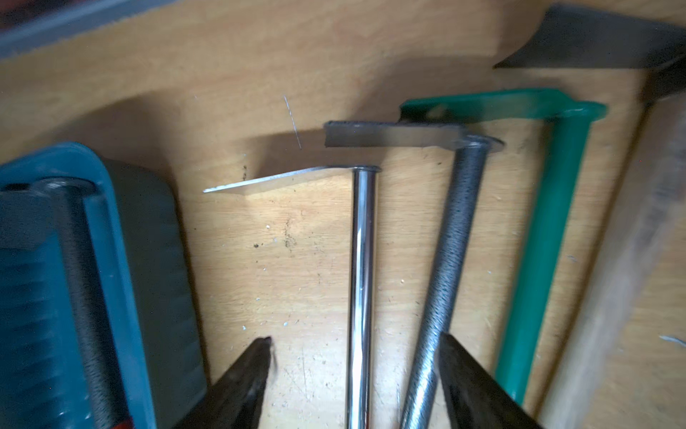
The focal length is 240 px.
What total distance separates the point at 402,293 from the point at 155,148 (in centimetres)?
30.0

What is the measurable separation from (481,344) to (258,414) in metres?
0.180

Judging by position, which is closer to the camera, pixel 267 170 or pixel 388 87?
pixel 388 87

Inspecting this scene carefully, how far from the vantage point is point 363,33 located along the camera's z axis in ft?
0.705

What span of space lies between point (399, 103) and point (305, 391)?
26.3cm

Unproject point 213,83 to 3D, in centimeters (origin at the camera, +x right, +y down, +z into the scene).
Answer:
(-14.0, -12.6, 25.0)

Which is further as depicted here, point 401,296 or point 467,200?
point 401,296

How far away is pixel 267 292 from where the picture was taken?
23.8 cm

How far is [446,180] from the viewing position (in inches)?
7.89

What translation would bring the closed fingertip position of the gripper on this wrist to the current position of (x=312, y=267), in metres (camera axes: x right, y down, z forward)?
(-0.033, -0.002, 0.132)

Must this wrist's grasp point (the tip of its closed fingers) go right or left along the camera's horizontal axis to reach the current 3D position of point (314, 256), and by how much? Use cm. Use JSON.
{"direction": "left", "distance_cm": 3.1}

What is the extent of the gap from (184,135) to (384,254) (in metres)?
0.243

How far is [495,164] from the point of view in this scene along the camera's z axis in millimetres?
192

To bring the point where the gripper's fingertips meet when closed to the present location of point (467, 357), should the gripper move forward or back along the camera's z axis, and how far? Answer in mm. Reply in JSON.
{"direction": "back", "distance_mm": 21}

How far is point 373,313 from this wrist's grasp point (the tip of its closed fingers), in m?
0.109

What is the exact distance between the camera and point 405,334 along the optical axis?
209 mm

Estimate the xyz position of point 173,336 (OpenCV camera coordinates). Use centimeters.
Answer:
(-15.8, 10.5, 21.9)

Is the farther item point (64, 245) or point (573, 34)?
point (64, 245)

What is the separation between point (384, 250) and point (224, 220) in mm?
166

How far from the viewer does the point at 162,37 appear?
264 millimetres

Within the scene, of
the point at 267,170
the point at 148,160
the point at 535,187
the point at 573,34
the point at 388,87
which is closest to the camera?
the point at 573,34

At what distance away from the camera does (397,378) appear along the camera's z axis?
0.210m

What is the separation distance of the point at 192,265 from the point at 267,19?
0.247 m

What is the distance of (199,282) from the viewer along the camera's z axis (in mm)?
256

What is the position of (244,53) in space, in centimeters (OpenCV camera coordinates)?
(-10.4, -15.0, 24.2)

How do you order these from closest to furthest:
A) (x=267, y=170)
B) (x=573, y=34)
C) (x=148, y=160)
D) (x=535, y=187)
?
1. (x=573, y=34)
2. (x=535, y=187)
3. (x=267, y=170)
4. (x=148, y=160)

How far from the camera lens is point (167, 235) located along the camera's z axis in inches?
9.23
